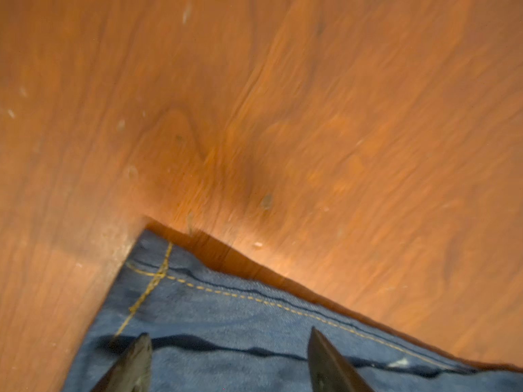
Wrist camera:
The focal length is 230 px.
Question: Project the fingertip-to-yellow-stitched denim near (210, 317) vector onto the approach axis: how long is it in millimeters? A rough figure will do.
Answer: 22 mm.

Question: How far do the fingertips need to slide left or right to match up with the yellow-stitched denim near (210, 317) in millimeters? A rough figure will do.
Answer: Left 10 mm.

